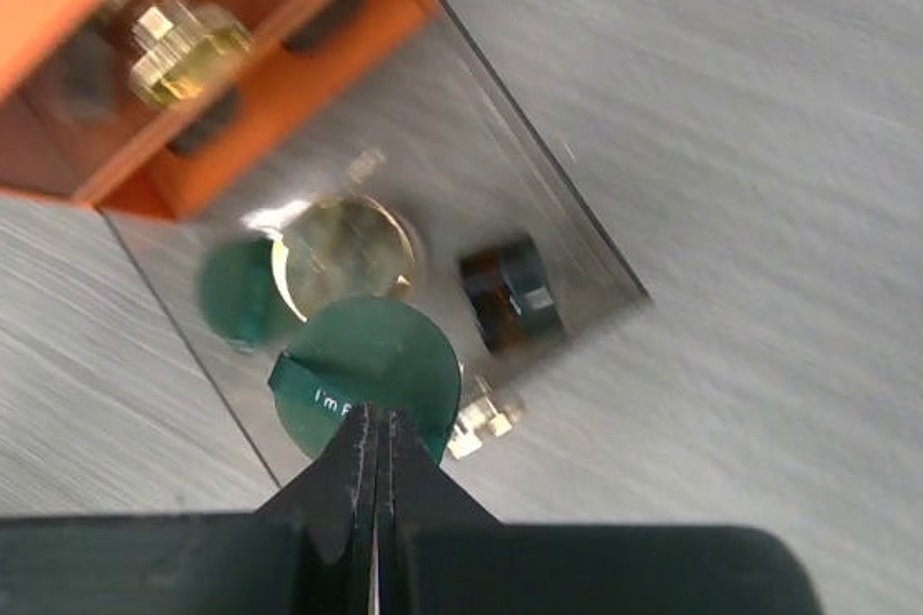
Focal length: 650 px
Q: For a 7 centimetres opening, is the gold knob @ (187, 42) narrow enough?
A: yes
